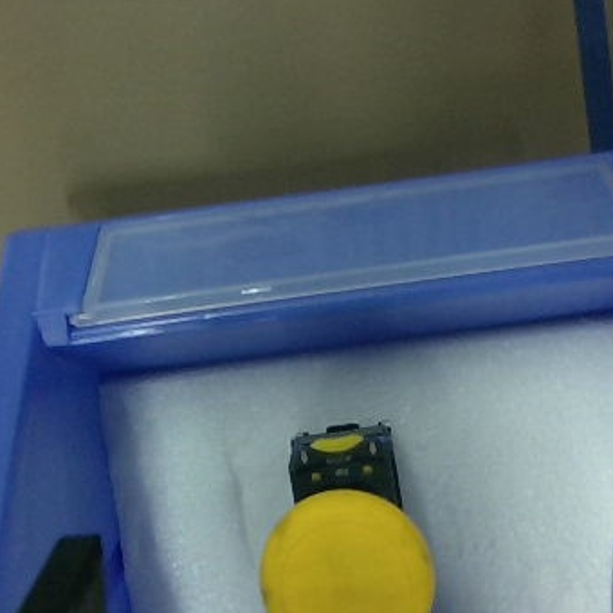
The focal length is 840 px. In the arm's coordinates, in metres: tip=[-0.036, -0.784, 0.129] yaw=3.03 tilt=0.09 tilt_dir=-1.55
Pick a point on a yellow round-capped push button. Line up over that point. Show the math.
Yellow round-capped push button: pixel (345, 572)
Where the gripper would land: (348, 520)
Error right in the image ≈ -0.001 m
Error up in the image ≈ -0.011 m
Image right, in the arm's axes = (cos(yaw), sin(yaw)) = (cos(3.03), sin(3.03)) = (-0.994, 0.111)
Image up, in the arm's axes = (-sin(yaw), cos(yaw)) = (-0.111, -0.994)
Move = error right · image right + error up · image up = -0.001 · (-0.994, 0.111) + (-0.011) · (-0.111, -0.994) = (0.002, 0.011) m
Target = tip + move = (-0.036, -0.784) + (0.002, 0.011) = (-0.034, -0.773) m
Length of the move = √(0.002² + 0.011²) = 0.011 m
Lined up already (within 0.02 m)? 0.011 < 0.02, so yes
